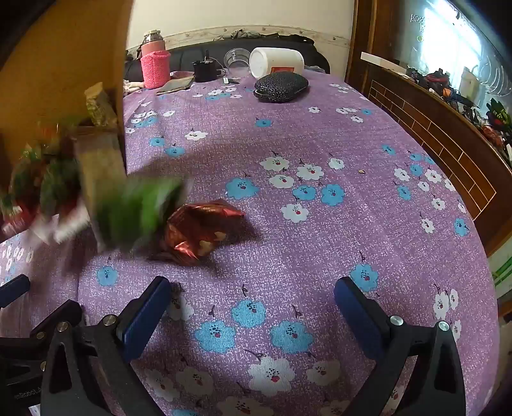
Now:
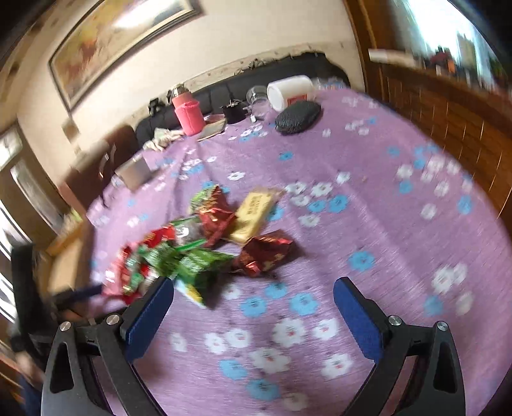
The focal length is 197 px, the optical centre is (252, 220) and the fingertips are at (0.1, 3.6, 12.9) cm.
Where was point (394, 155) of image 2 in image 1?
[391, 154]
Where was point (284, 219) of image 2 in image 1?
[258, 201]
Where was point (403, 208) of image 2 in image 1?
[402, 216]
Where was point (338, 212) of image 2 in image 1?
[333, 204]
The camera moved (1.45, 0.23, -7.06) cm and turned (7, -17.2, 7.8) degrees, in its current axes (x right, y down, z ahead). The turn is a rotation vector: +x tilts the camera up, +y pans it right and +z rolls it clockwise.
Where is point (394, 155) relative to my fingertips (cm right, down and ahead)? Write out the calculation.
Match in image 1: (391, 154)
Lens distortion: large, but it mostly cancels out here
With the camera's turn undone = (391, 154) rotated by (-7, 17.2, -7.8) degrees = (483, 136)
Disparity in x = 483 − 394 = 89 px
Pixels from centre = 483 − 252 = 231 px
Depth = (focal length × move right − pixels from centre × move ahead) / disparity = (197 × 1.45 − 231 × (-7.06)) / 89 = (285.65 − (-1630.86)) / 89 = 1916.51 / 89 = 21.5 cm
Right of the camera ≈ 20.2 cm
Down from the camera ≈ -9.4 cm
Offset = (right, down, depth) − fingertips = (20.2, -9.4, 21.5) − (0.1, 3.6, 12.9) = (20.1, -13.0, 8.6) cm
Between the fingers? no
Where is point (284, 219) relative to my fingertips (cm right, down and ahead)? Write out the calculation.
Match in image 1: (258, 201)
Lens distortion: small
With the camera's turn undone = (258, 201) rotated by (-7, 17.2, -7.8) degrees = (318, 220)
Disparity in x = 318 − 284 = 34 px
Pixels from centre = 318 − 252 = 66 px
Depth = (focal length × move right − pixels from centre × move ahead) / disparity = (197 × 1.45 − 66 × (-7.06)) / 34 = (285.65 − (-465.96)) / 34 = 751.61 / 34 = 22.1 cm
Right of the camera = (x − centre x) × depth / focal length = (284 − 252) × 22.1 / 197 = 3.6 cm
Down from the camera = (y − centre y) × depth / focal length = (219 − 220) × 22.1 / 197 = -0.1 cm
Offset = (right, down, depth) − fingertips = (3.6, -0.1, 22.1) − (0.1, 3.6, 12.9) = (3.5, -3.7, 9.2) cm
Between the fingers? no
